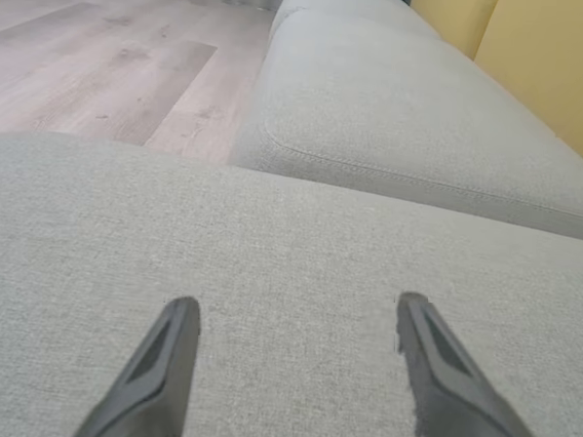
Q: Report the depth value at point 215,249. [feet] Roughly is fine. Answer in a sentence.
A: The camera sees point 215,249 at a depth of 1 ft.
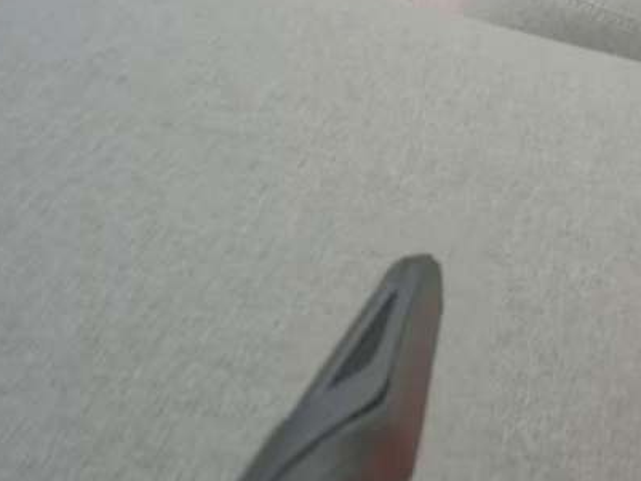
Q: Report the depth value at point 39,198. [feet] Roughly is fine. Answer in a sentence.
A: The camera sees point 39,198 at a depth of 1 ft.
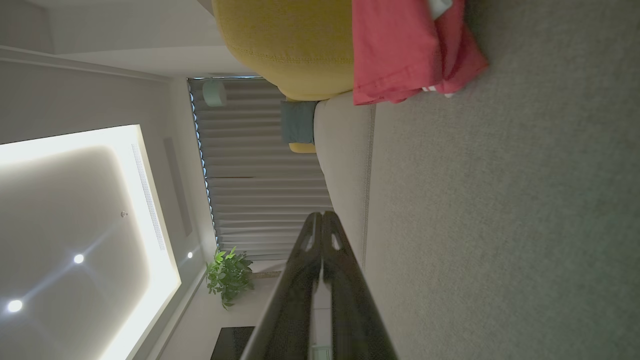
Q: Report the depth value at the potted plant seen at 228,275. [feet] Roughly is fine. Answer in a sentence.
A: The camera sees the potted plant seen at 228,275 at a depth of 11 ft.
